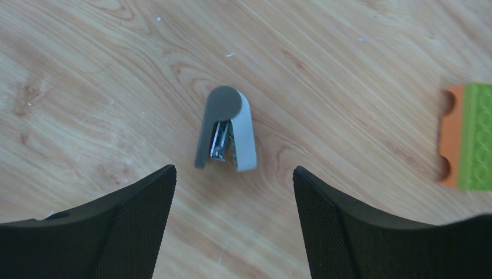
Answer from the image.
the small stapler near (x=228, y=122) offset from the gripper tips along pointing direction - 0.053 m
the orange-and-green block near (x=465, y=139) offset left or right of the fingertips - 0.205 m right
TCP to the orange-and-green block near (x=465, y=139) along tool axis - 0.062 m
